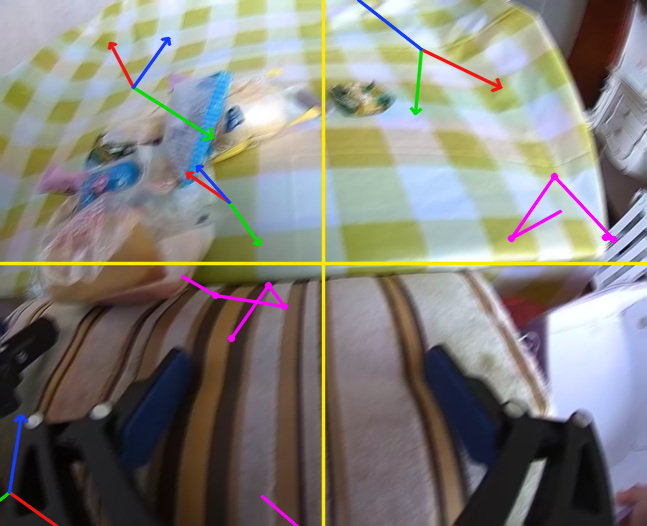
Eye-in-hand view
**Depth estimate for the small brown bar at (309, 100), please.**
Approx. 24.8 cm.

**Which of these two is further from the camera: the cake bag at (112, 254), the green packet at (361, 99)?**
The green packet.

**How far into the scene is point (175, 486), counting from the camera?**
Approx. 6.1 cm.

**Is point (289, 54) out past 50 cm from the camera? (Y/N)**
N.

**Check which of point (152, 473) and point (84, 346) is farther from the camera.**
Point (84, 346).

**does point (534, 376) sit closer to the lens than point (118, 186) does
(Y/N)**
Y.

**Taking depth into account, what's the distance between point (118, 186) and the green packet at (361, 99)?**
Approx. 22.4 cm.

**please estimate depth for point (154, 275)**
Approx. 11.8 cm.

